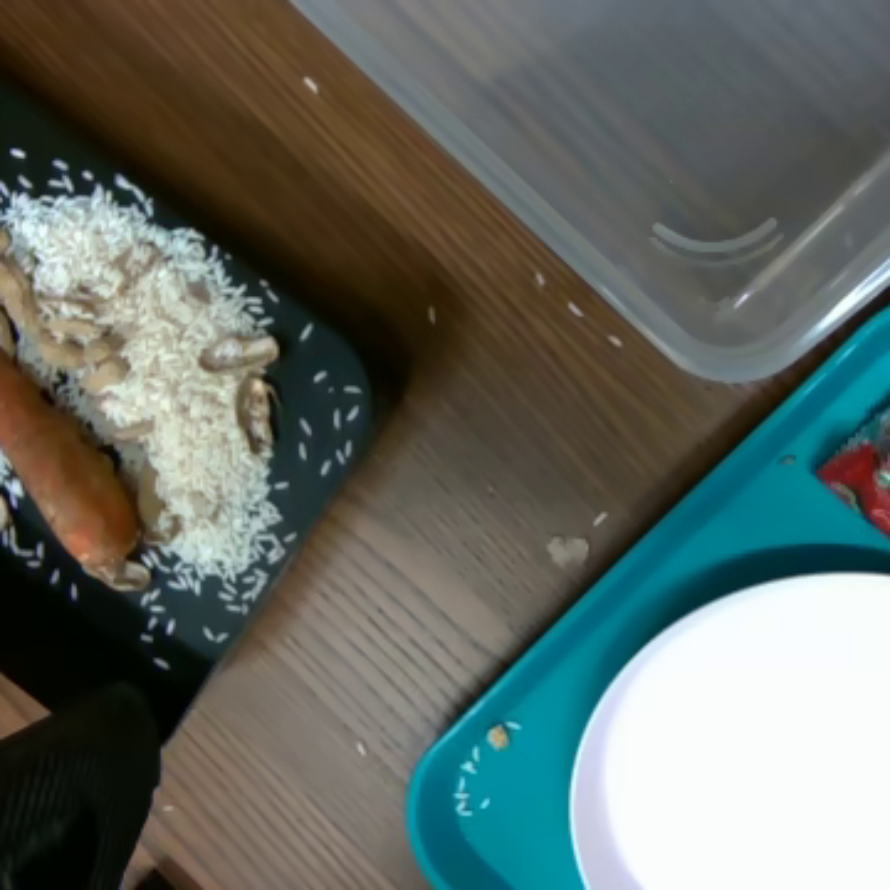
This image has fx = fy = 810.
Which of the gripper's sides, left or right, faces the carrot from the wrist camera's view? Left.
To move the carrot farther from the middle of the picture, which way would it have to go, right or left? Left.
